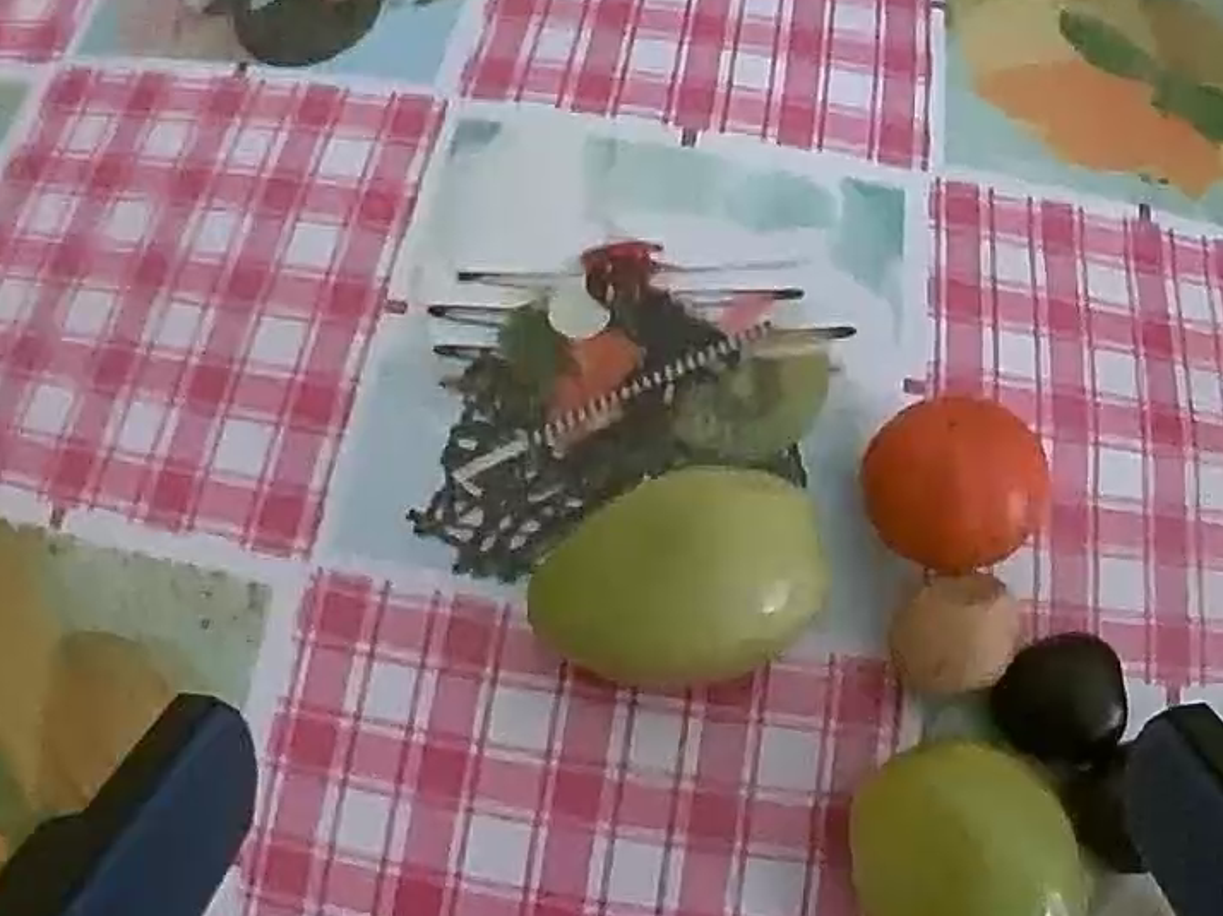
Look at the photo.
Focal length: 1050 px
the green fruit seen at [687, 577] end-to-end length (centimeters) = 5.2
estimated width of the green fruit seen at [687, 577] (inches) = 1.4
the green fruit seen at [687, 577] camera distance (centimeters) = 17.5
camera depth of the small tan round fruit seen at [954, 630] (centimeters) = 18.7
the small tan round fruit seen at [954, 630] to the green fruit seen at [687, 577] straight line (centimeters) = 5.2
